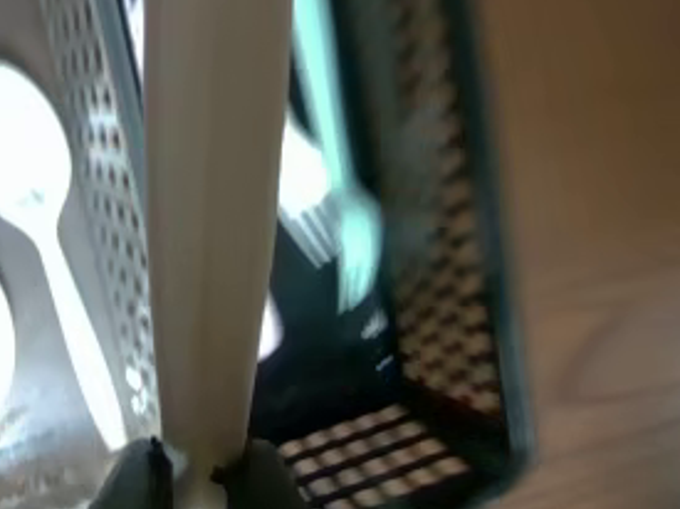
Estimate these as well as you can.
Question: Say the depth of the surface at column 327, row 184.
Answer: about 0.35 m

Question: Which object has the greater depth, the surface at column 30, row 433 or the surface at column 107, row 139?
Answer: the surface at column 30, row 433

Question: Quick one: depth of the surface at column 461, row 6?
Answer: about 0.28 m

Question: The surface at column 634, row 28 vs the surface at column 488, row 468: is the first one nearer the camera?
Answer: no

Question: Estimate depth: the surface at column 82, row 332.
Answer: about 0.32 m

